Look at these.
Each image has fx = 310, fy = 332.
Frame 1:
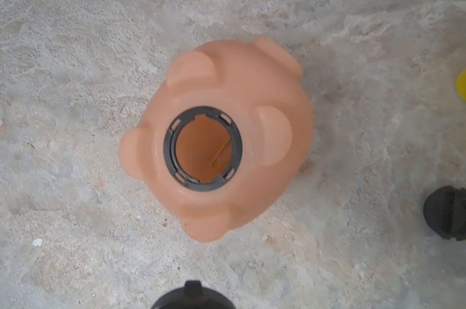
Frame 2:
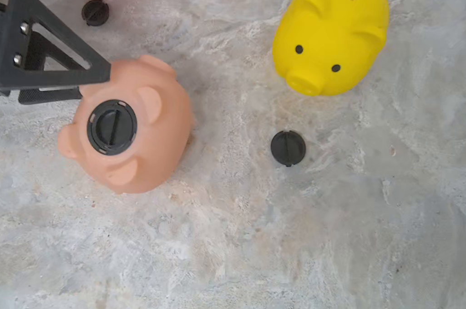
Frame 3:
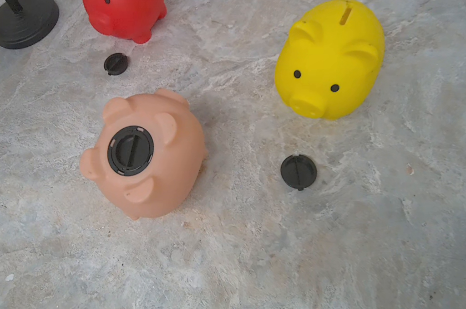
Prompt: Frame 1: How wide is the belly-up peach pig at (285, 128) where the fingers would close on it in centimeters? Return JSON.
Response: {"value_cm": 11.4}

